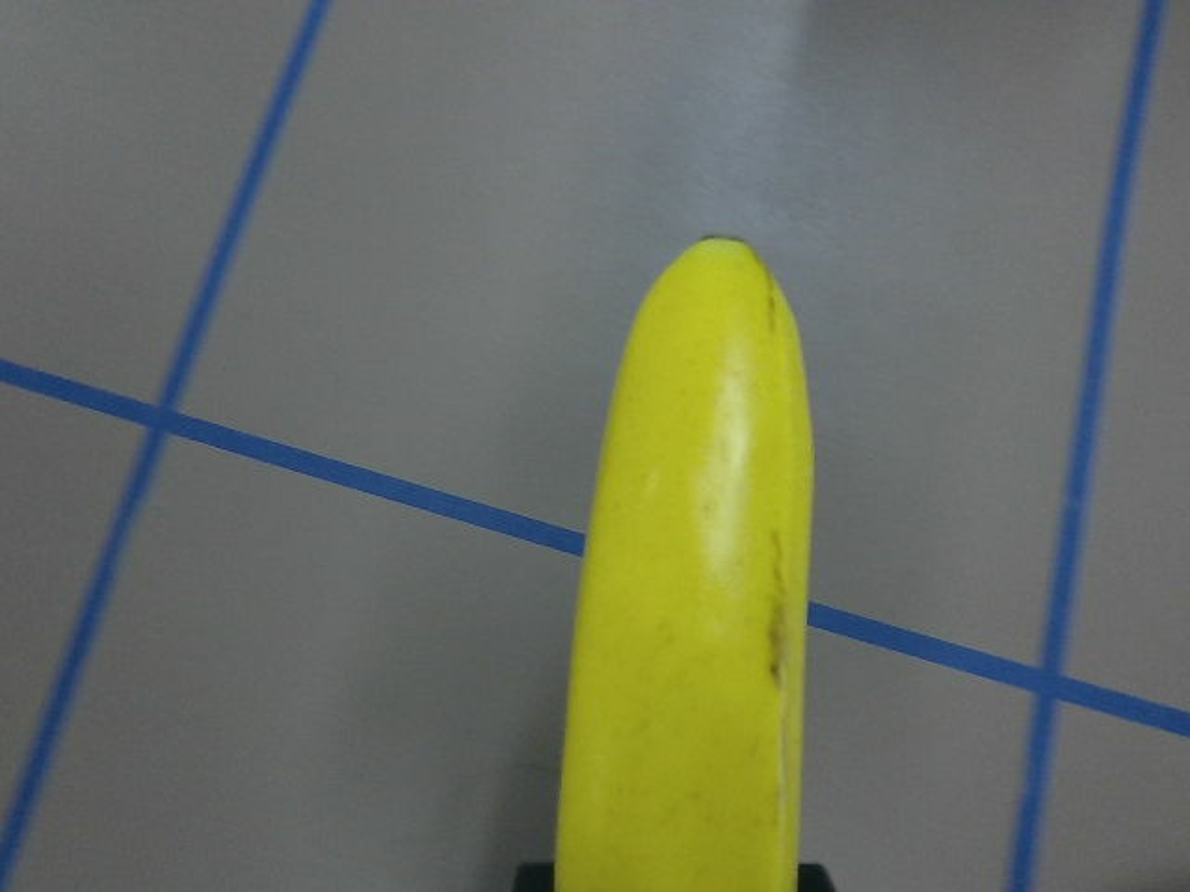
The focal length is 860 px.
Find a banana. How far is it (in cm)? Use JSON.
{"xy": [683, 714], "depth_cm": 12.6}
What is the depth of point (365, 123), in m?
0.455
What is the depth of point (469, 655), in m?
0.391
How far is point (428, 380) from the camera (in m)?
0.421
